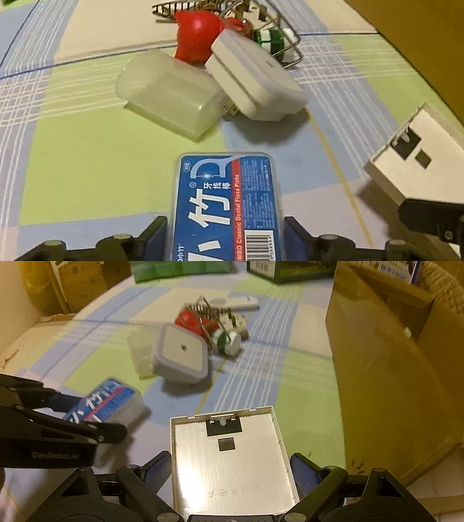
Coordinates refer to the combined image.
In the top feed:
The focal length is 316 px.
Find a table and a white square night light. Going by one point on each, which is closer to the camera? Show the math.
Table: at (23, 140), depth ≈ 21.4 cm
White square night light: at (253, 76), depth ≈ 18.9 cm
Comparison: 18.9 < 21.4
Closer: white square night light
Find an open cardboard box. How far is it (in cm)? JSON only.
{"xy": [446, 17], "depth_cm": 22.1}
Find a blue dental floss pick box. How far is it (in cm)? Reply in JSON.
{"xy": [225, 216], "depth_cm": 14.6}
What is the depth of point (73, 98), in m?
0.24
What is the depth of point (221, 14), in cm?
29.0
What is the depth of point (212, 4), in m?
0.31
